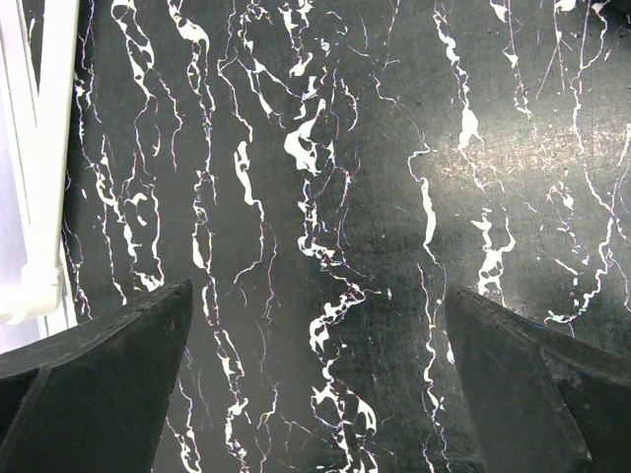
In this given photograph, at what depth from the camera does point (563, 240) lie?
286 mm

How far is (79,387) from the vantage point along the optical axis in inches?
3.23

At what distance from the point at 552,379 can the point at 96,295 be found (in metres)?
0.42

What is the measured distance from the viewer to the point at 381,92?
31.7 centimetres

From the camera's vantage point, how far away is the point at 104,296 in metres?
0.41

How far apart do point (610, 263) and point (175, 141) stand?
1.142 ft

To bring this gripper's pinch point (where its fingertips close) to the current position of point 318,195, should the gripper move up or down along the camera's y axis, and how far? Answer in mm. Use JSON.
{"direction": "up", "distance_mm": 51}

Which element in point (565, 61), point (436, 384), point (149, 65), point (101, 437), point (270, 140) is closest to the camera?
point (101, 437)

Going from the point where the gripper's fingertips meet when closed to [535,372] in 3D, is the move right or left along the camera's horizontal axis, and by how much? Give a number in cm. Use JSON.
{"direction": "right", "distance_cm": 4.4}

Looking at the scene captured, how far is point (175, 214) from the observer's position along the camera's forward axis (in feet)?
1.24

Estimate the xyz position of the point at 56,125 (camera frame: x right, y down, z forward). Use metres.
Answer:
(-0.235, -0.101, 0.389)

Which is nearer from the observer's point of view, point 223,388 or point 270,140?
point 270,140

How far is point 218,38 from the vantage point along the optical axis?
353mm

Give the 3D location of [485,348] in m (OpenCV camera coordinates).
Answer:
(0.045, 0.030, 0.111)

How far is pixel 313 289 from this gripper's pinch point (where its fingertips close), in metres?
0.20

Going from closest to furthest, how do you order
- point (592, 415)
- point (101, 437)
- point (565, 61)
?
point (592, 415), point (101, 437), point (565, 61)

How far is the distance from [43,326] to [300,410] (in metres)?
0.28

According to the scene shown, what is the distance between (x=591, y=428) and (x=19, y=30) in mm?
571

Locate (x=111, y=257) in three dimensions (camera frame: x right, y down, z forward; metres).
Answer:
(-0.191, 0.020, 0.402)

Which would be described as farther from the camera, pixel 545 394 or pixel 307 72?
pixel 307 72

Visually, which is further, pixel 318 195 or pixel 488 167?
pixel 318 195

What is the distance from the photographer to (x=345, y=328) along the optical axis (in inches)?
13.29

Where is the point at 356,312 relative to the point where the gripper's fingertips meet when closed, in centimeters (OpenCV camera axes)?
(3.2, 4.1, 18.5)

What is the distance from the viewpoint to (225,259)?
0.37 metres

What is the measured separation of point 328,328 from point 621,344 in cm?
20.6

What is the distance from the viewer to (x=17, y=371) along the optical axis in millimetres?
71

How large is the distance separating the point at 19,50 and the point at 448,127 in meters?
0.44
